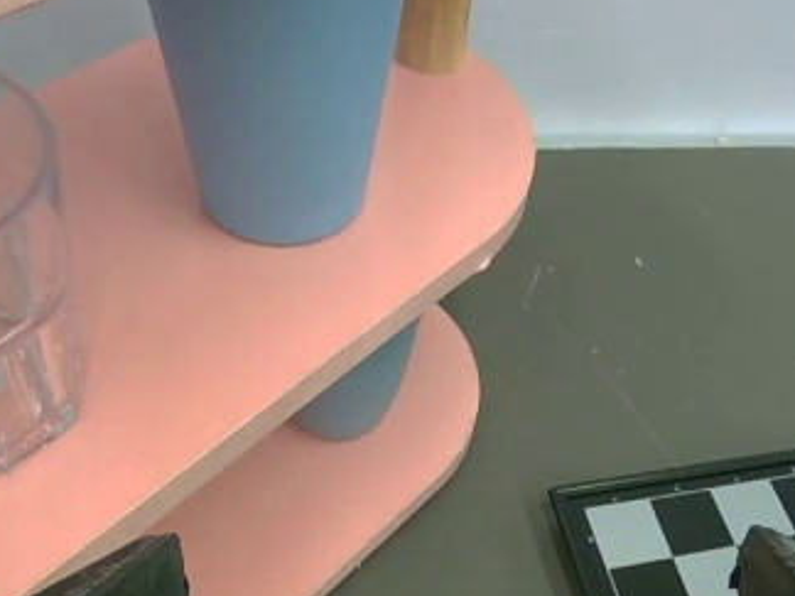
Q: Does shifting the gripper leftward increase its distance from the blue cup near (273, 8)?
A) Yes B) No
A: B) No
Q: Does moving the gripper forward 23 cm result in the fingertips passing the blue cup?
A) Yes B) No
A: A) Yes
